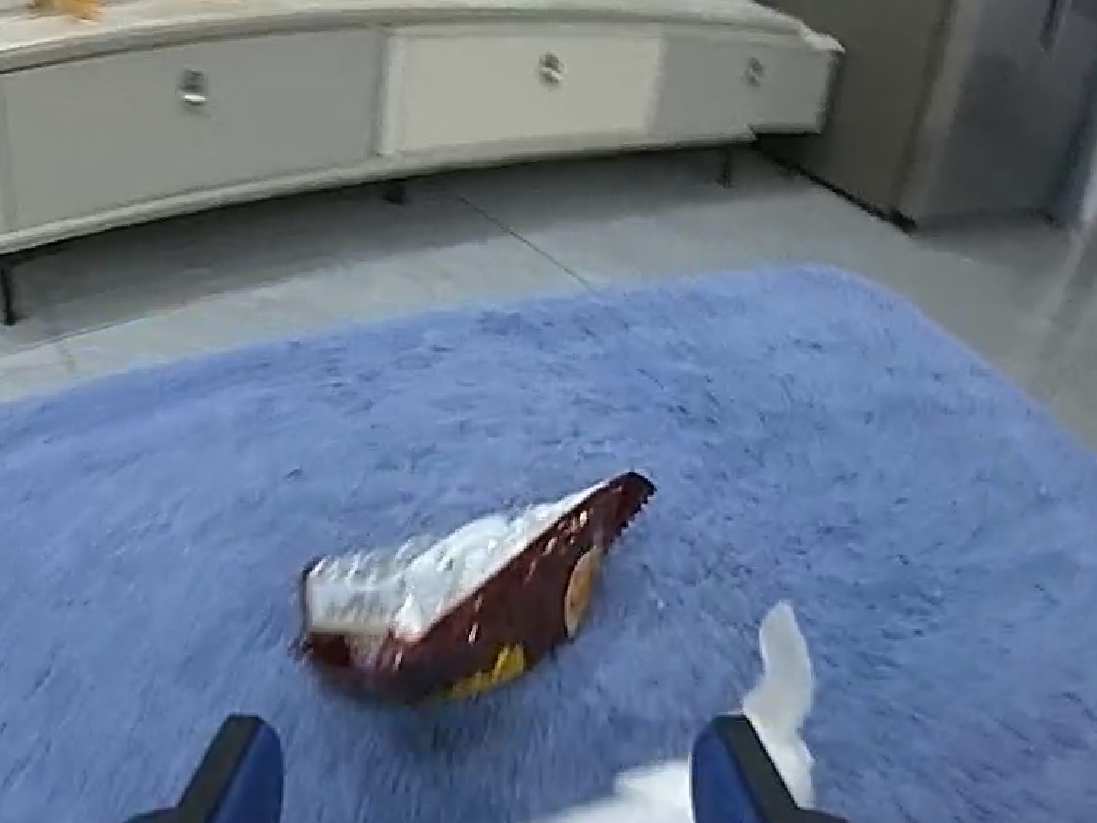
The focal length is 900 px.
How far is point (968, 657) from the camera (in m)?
0.240
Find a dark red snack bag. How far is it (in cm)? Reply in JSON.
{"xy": [431, 618], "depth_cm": 18.8}
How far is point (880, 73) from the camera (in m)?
1.745
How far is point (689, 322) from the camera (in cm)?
36.4
